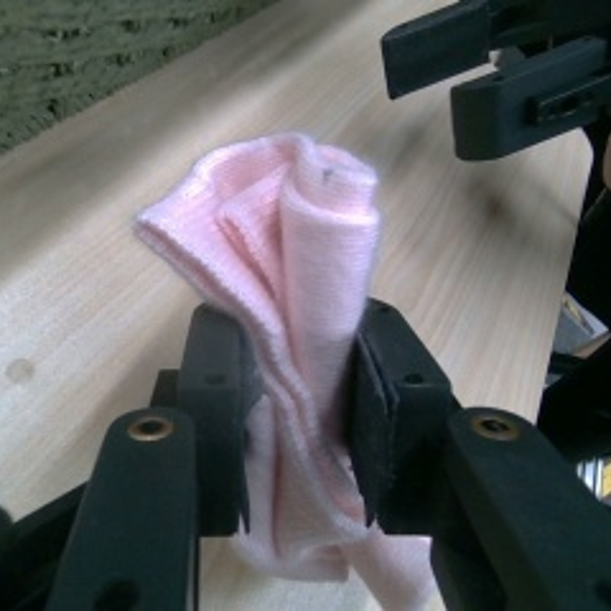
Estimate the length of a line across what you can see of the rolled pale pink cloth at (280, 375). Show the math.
True size ~ 7.5 cm
Endpoints: (247, 141), (310, 579)
Apparent size = sqrt((310 - 247)**2 + (579 - 141)**2) = 443 px
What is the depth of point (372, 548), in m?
0.10
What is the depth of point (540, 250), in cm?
28.2
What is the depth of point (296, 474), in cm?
9.2
